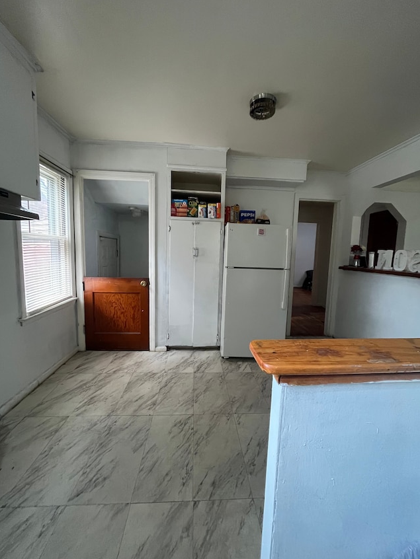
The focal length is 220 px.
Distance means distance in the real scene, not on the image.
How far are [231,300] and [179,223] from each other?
1084 mm

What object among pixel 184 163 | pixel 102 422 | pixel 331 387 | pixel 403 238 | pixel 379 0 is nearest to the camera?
pixel 331 387

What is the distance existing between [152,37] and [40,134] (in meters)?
1.40

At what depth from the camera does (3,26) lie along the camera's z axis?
119 cm

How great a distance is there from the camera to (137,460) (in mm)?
1306

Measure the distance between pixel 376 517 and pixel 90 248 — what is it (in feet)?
9.84

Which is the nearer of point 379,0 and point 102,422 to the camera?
point 379,0

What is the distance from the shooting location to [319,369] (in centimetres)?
53

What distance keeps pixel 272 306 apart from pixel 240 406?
1.16 meters

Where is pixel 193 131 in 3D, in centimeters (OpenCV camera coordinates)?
(-16, -148, 217)

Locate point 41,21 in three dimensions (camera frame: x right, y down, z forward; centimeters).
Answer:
(-90, -139, 116)

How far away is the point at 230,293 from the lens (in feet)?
8.23

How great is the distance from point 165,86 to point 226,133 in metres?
0.77

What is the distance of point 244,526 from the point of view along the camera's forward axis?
1006 millimetres

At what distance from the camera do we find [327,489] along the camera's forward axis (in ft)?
1.98

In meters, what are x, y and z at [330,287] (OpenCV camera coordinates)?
(1.81, 0.11, 3.26)

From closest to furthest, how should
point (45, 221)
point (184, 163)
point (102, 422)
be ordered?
point (102, 422) < point (45, 221) < point (184, 163)

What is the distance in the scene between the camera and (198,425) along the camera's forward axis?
1581mm

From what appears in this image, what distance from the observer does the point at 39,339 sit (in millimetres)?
1983

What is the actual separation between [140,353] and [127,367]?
0.31 m

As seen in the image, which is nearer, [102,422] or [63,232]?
[102,422]

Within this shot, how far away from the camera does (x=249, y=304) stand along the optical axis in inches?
99.7

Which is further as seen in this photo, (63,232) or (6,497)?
(63,232)
